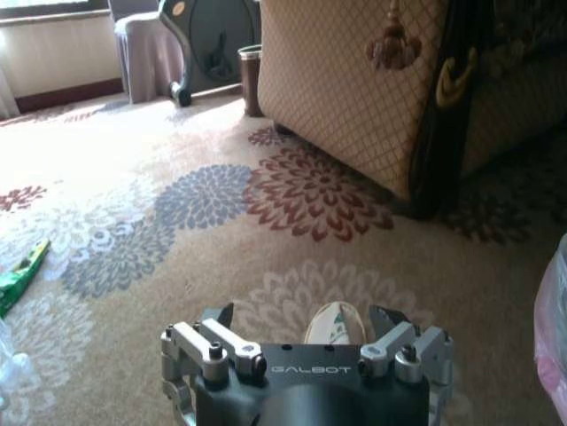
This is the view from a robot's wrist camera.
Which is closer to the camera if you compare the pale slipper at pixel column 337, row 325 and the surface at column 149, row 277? the pale slipper at pixel column 337, row 325
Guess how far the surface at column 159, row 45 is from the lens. 209.8 cm
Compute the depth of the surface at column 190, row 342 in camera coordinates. 13.8 cm
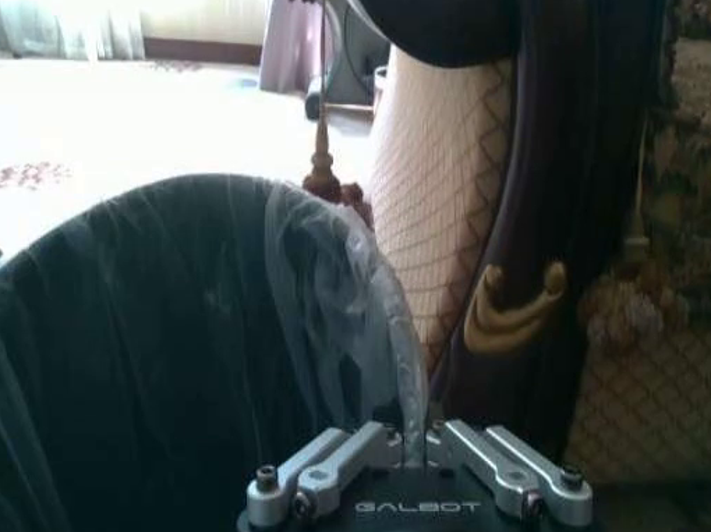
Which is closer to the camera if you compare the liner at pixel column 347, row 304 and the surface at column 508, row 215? the liner at pixel column 347, row 304
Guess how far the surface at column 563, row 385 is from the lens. 52.2 cm
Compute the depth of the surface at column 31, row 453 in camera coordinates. 20.8 cm
